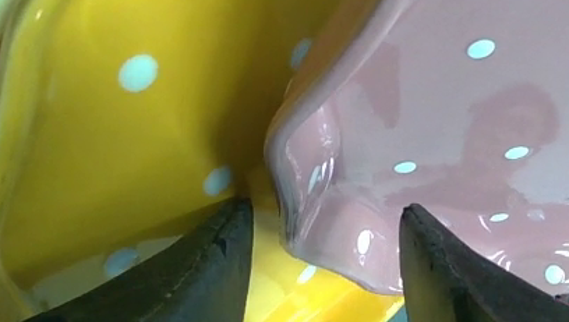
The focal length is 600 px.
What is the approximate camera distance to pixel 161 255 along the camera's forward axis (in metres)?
0.107

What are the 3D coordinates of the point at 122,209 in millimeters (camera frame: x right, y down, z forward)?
(-32, 10, 122)

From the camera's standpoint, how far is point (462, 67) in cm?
12.2

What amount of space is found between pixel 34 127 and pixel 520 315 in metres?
0.076

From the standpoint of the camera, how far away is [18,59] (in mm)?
79

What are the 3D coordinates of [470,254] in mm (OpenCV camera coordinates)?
(33, 16, 104)

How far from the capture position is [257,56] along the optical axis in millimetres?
125

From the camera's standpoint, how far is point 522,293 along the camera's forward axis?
3.39 inches

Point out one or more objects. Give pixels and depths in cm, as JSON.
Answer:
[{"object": "yellow plate", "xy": [141, 80], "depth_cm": 10.8}]

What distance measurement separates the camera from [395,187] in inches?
6.36

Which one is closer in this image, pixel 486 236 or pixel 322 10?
pixel 322 10

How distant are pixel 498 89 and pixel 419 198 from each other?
0.047 m

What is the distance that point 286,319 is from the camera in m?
0.204

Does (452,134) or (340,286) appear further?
(340,286)

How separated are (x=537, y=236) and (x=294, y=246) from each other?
9.6 centimetres

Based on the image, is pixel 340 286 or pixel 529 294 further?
pixel 340 286

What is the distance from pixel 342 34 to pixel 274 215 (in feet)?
0.231

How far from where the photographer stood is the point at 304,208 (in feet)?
0.460
